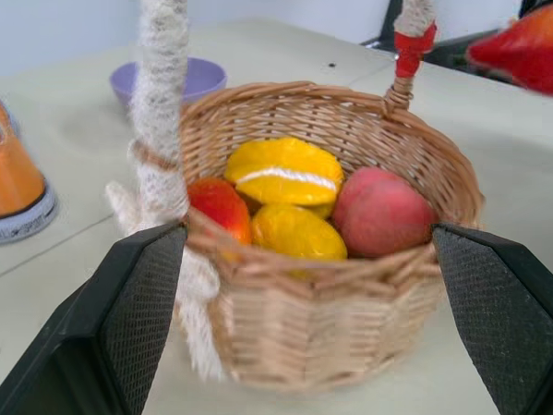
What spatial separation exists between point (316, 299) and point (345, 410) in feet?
0.297

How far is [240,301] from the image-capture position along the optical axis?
0.153m

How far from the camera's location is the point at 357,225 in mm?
242

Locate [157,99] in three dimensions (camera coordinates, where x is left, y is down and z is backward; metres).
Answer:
(0.040, -0.037, -0.123)

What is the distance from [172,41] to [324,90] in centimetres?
18.4

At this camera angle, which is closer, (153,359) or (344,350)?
(153,359)

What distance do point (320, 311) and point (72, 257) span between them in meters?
0.211

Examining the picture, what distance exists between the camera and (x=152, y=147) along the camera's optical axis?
13.3cm

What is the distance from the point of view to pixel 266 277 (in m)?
0.143

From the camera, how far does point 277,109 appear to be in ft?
0.960

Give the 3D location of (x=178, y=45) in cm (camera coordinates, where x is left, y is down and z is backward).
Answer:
(3.1, -5.2, -11.5)

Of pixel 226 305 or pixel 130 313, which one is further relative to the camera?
pixel 226 305

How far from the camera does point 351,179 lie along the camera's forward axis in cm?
26.6

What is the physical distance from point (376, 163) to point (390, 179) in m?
0.043

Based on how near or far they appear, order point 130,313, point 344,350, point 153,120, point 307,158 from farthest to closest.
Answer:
point 307,158 > point 344,350 > point 153,120 > point 130,313

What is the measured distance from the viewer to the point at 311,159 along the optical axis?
275 millimetres

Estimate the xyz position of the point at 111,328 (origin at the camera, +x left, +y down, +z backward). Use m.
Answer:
(0.028, 0.021, -0.061)

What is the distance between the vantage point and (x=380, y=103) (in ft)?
0.884

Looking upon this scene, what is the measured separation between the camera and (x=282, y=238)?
0.738 ft

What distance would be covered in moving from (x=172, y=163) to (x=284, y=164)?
142 millimetres

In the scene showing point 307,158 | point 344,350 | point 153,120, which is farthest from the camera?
point 307,158

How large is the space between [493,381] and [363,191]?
0.591ft

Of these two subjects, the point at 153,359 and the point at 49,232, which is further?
the point at 49,232
